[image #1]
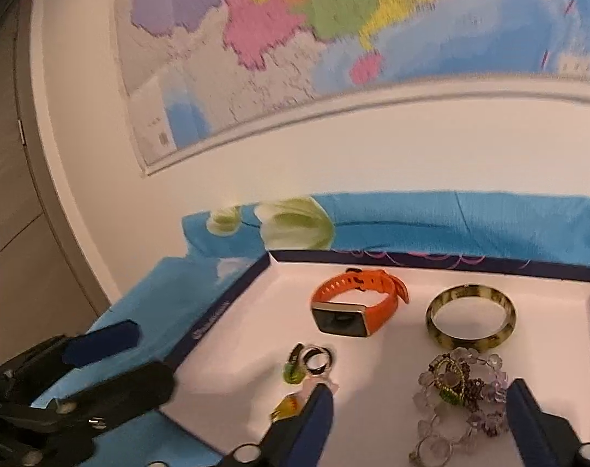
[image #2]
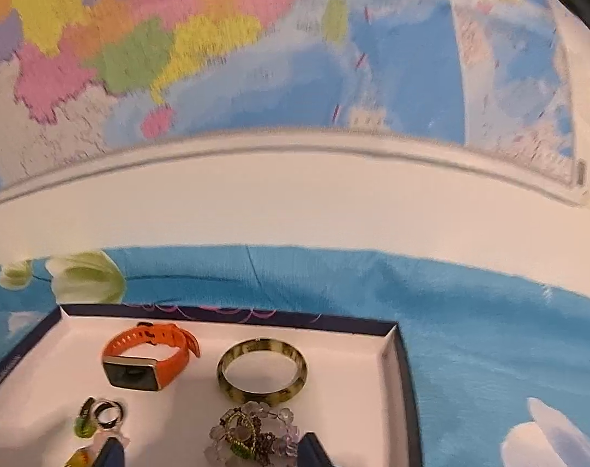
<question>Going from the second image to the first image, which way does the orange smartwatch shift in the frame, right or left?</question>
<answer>Right.</answer>
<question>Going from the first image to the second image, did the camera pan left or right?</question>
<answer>Right.</answer>
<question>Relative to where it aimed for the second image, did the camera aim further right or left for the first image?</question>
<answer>Left.</answer>
